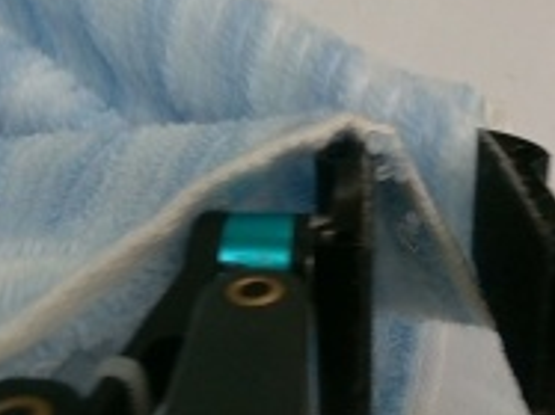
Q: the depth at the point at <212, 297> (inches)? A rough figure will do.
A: About 3 in
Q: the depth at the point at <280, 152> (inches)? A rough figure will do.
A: About 5 in
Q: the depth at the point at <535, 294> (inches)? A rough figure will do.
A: About 3 in
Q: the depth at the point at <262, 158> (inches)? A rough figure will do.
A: About 5 in
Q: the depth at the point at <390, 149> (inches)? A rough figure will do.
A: About 4 in
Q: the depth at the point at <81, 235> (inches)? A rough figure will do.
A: About 6 in
